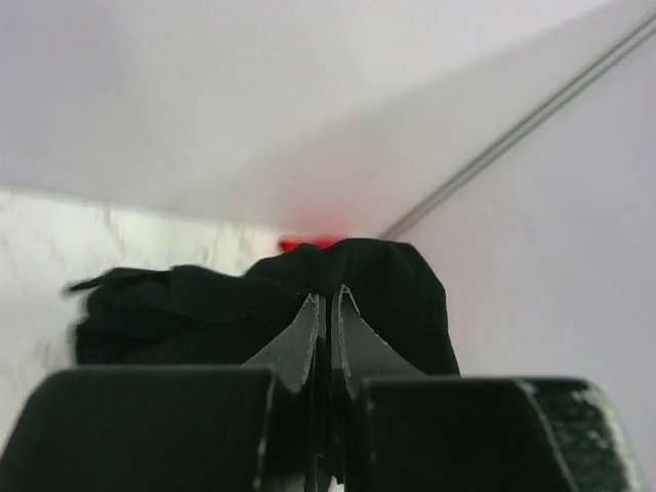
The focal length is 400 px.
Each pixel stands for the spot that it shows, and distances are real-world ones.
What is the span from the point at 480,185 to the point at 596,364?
1.438ft

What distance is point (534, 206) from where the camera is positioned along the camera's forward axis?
83.7 cm

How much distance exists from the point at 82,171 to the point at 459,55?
0.641m

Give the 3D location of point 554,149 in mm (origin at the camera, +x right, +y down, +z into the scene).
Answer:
(456, -204, 824)

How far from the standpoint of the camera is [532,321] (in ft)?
2.656

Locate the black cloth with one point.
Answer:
(400, 297)

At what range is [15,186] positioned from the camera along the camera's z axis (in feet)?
2.029

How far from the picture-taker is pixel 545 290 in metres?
0.799

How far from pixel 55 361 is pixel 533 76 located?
91.8cm

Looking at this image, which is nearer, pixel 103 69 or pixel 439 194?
pixel 103 69

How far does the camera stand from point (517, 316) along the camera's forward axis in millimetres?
833

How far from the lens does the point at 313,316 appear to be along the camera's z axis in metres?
0.109

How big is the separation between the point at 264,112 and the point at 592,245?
25.38 inches

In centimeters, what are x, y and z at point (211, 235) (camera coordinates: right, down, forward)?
(-25.2, -2.5, 82.9)

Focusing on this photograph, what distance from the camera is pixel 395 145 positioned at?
80.3cm

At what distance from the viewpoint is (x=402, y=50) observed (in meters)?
0.618

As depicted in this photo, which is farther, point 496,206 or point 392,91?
point 496,206

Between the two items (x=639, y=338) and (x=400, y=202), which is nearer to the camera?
(x=639, y=338)
